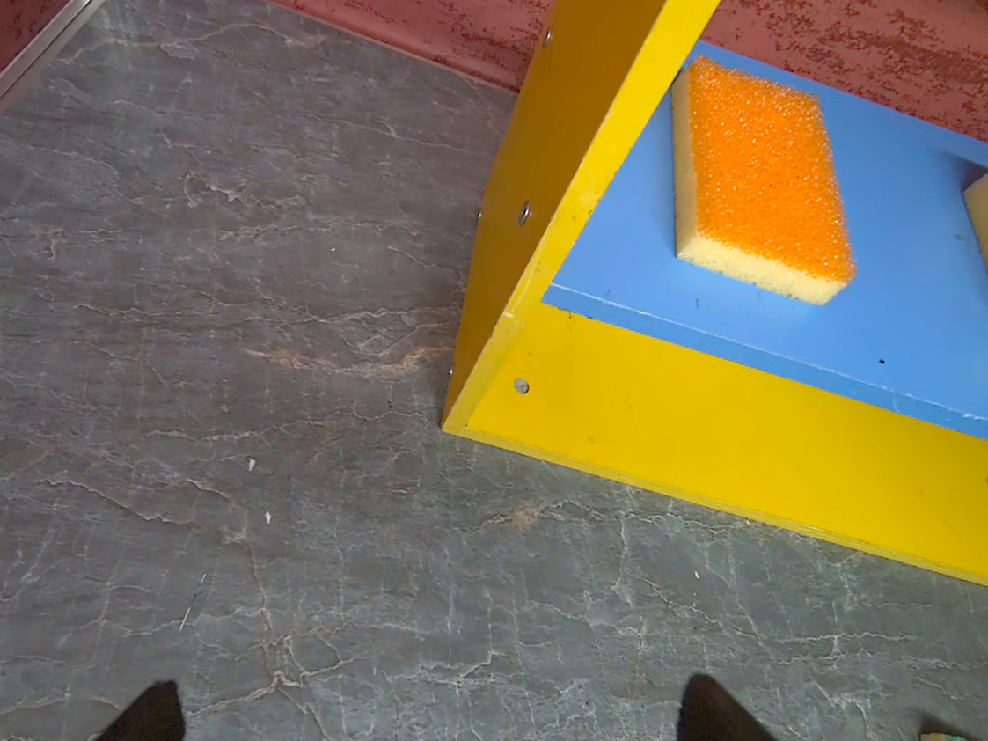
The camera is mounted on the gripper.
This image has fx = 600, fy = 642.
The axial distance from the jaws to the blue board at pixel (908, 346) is 18 cm.
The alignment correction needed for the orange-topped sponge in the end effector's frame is 14 cm to the right and 3 cm up.
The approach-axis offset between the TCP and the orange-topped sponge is 19 cm.
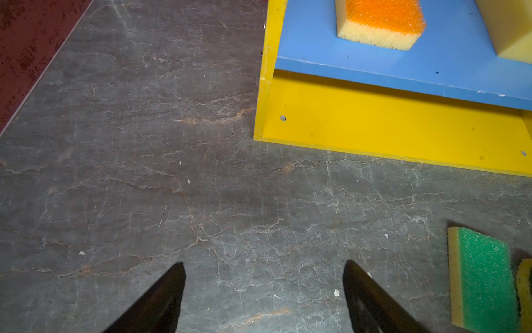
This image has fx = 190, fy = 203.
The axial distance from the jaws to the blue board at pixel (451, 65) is 14 cm.
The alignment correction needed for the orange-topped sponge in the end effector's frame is 11 cm to the right and 12 cm up.
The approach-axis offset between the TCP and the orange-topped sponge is 13 cm.
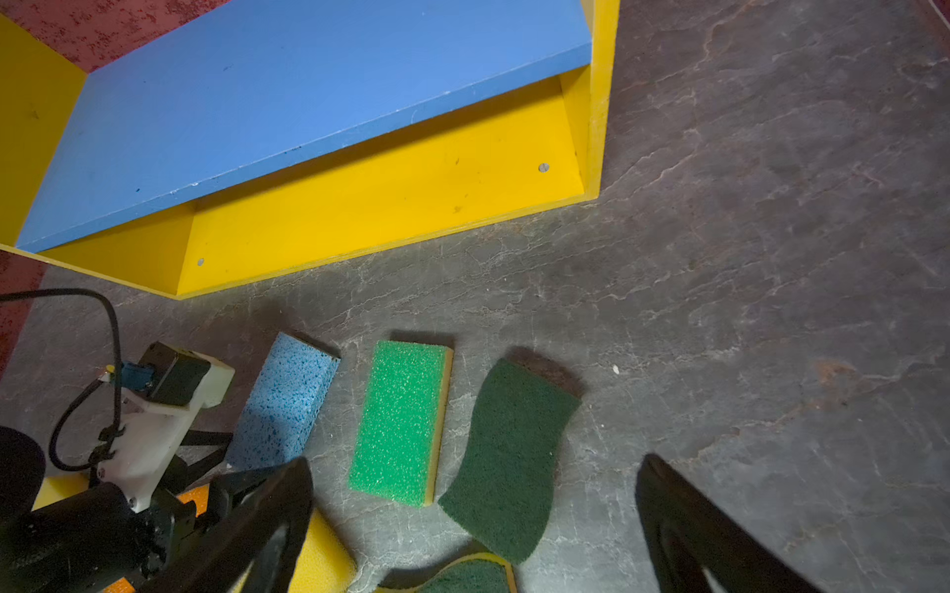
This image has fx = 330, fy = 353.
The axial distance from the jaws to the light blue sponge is 17 cm.
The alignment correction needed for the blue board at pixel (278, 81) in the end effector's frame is 14 cm to the left and 10 cm up.
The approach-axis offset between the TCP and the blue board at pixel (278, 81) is 23 cm.
